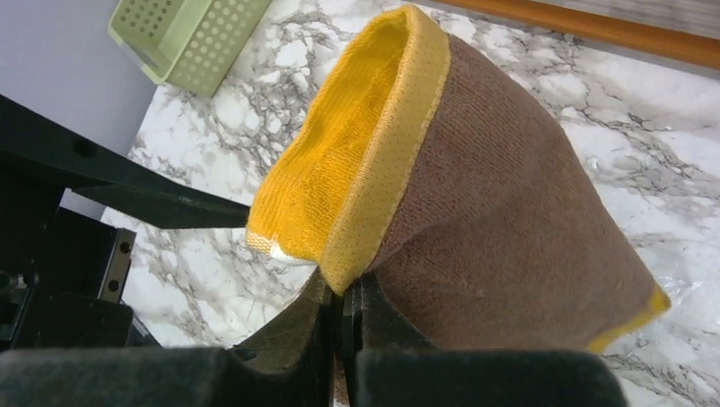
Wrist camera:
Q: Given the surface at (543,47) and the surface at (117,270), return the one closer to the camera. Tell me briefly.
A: I'd say the surface at (117,270).
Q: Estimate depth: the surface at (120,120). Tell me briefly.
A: The surface at (120,120) sits about 75 centimetres away.
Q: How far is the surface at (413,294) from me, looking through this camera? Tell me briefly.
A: Maybe 13 centimetres.
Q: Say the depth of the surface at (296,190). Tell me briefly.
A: Looks like 14 centimetres.
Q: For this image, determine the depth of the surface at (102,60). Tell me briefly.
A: Depth: 69 centimetres.
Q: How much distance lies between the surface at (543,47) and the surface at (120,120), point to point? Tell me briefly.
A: I get 68 centimetres.
